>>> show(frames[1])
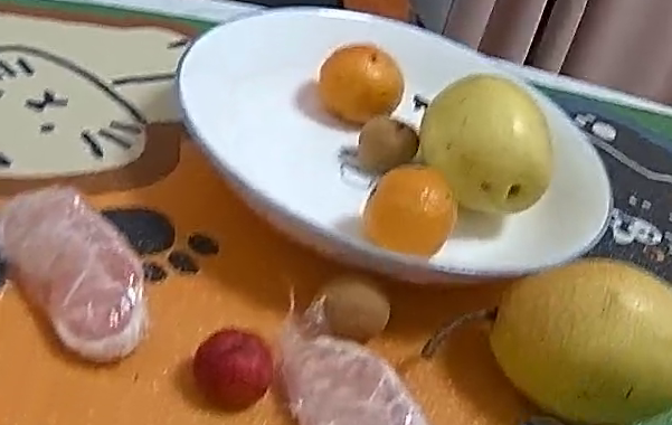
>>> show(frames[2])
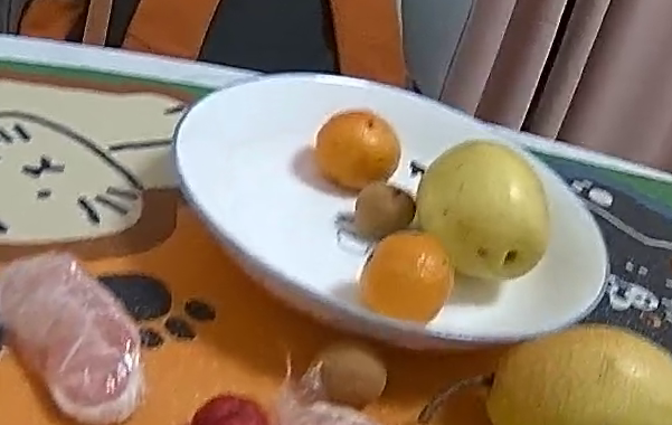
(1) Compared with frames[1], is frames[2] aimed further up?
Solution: Yes
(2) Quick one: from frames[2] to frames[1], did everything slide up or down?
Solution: Up
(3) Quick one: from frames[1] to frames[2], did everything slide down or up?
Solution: Down
